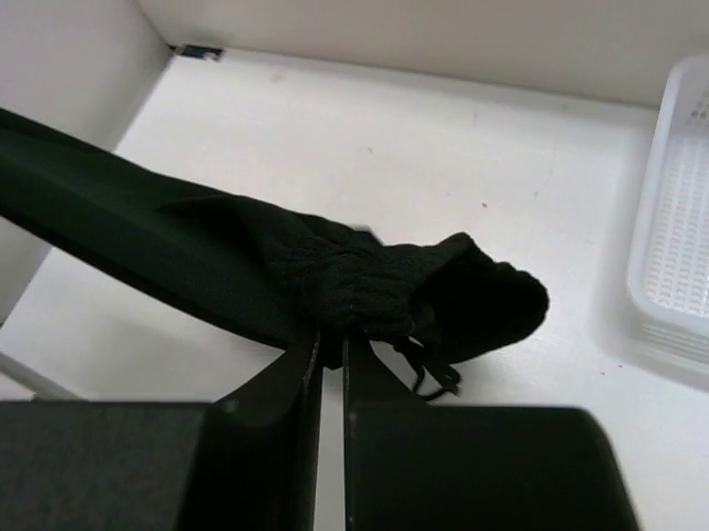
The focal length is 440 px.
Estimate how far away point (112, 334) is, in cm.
69.0
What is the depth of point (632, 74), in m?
0.590
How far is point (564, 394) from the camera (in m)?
0.512
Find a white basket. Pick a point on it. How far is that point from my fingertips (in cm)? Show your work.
Where the fingertips would meet: at (336, 320), depth ≈ 14.9 cm
White basket: at (668, 270), depth ≈ 53.4 cm
Ahead = object depth - fingertip depth = 53.4 - 14.9 = 38.5 cm
Right of the fingertips ≈ 39.7 cm
Down from the fingertips ≈ -1.9 cm
Distance = sqrt(ahead^2 + right^2 + down^2) = sqrt(38.5^2 + 39.7^2 + (-1.9)^2) = 55.3 cm
